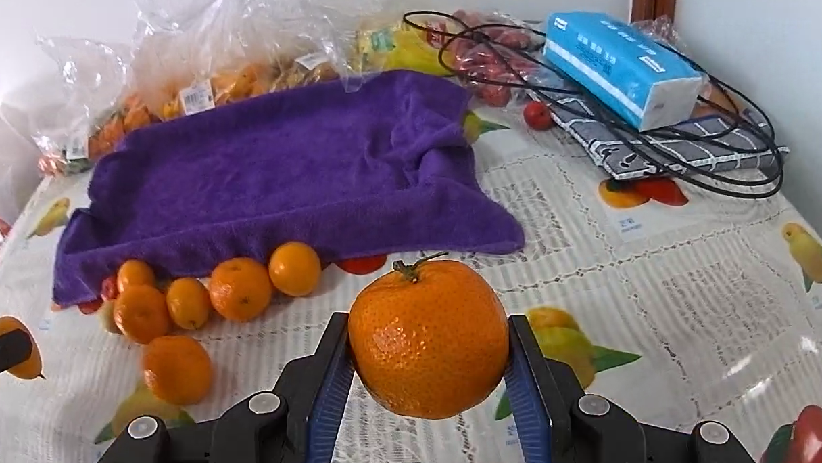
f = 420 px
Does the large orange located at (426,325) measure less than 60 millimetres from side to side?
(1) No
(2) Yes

2

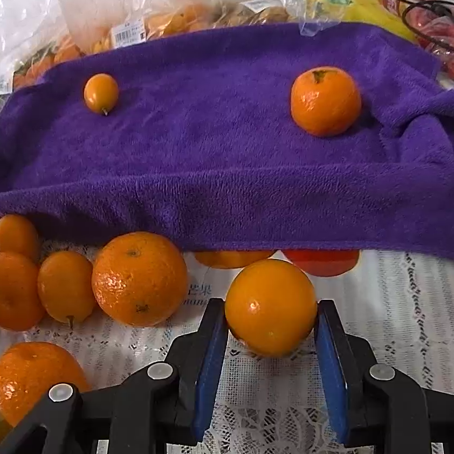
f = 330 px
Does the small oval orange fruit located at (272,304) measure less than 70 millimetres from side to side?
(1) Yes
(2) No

1

